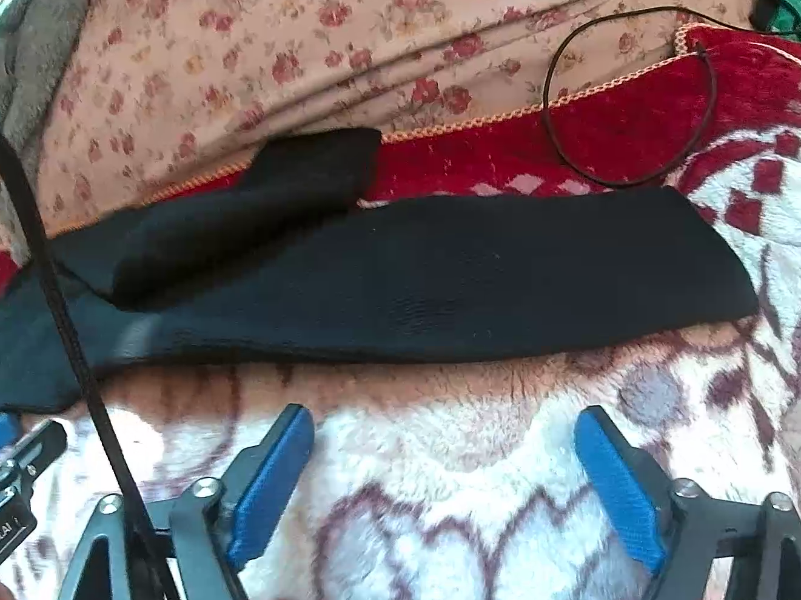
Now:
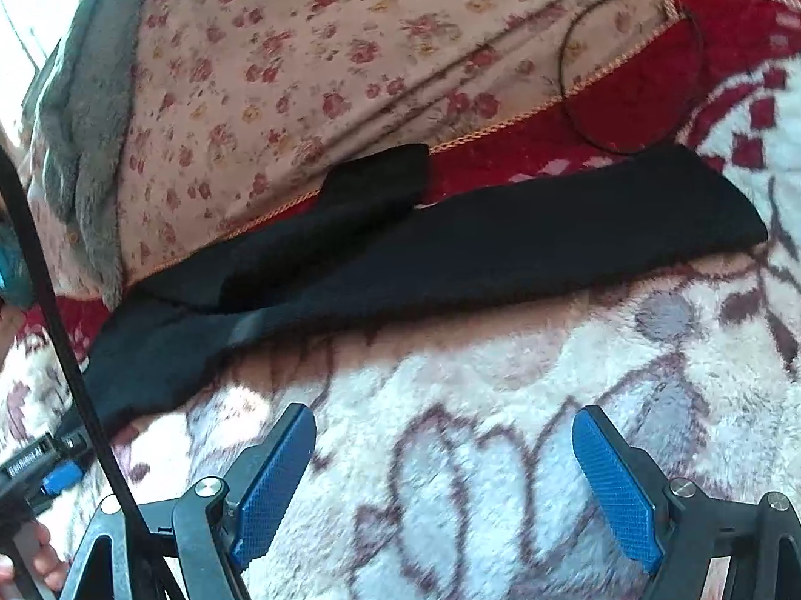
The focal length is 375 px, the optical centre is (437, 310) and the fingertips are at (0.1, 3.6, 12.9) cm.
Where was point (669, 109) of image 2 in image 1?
[664, 147]
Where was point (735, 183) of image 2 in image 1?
[730, 245]
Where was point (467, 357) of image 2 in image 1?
[412, 424]
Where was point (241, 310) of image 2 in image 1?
[134, 308]
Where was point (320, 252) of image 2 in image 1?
[237, 242]
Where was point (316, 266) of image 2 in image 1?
[229, 262]
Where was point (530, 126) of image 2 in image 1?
[501, 131]
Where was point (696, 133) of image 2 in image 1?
[689, 179]
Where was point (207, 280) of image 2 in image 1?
[101, 258]
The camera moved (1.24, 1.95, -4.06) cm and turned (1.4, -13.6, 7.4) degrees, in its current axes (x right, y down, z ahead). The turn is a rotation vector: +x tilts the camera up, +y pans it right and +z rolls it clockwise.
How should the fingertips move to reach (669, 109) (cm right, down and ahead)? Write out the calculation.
Match in image 1: (664, 147)
Lens distortion: too large to triangulate
Depth: about 21.0 cm
Right of the camera: about 17.3 cm
Down from the camera: about -15.1 cm
Offset = (right, down, depth) - fingertips = (17.3, -15.1, 21.0) - (0.1, 3.6, 12.9) = (17.2, -18.7, 8.1) cm
Between the fingers? no
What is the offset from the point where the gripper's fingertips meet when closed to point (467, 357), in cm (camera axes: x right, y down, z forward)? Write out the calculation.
Match in image 1: (412, 424)
Lens distortion: small
Without the rotation = (412, 424) rotated by (-1.4, 13.6, -7.4) degrees = (518, 433)
Parallax in y = 433 - 357 = 76 px
Pixels from centre = 433 - 310 = 123 px
Depth = (focal length * move down - pixels from centre * move ahead) / parallax = (375 * 1.95 - 123 * (-4.06)) / 76 = (731.25 - (-499.38)) / 76 = 1230.63 / 76 = 16.2 cm
Right of the camera = (x - centre x) * depth / focal length = (467 - 437) * 16.2 / 375 = 1.3 cm
Down from the camera = (y - centre y) * depth / focal length = (357 - 310) * 16.2 / 375 = 2.0 cm
Offset = (right, down, depth) - fingertips = (1.3, 2.0, 16.2) - (0.1, 3.6, 12.9) = (1.2, -1.6, 3.3) cm
Between the fingers? no
